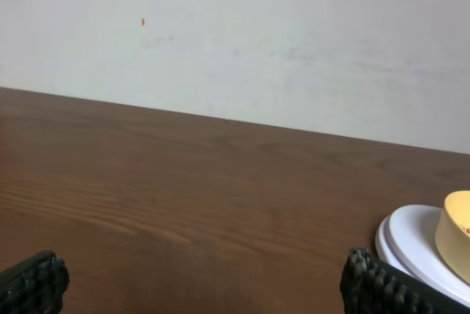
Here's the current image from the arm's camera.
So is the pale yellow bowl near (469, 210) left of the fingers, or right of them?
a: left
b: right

b

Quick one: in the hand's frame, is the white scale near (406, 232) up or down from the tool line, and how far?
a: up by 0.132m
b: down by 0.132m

b

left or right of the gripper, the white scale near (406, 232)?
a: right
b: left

a

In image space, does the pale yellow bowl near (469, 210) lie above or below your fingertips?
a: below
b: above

b

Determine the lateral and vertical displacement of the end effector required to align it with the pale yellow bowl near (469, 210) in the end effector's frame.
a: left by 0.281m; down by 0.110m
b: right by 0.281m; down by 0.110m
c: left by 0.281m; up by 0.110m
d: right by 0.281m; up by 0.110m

b

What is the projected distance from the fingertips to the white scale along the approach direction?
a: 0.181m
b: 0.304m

a

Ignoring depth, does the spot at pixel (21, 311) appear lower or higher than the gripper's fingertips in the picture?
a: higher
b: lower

b

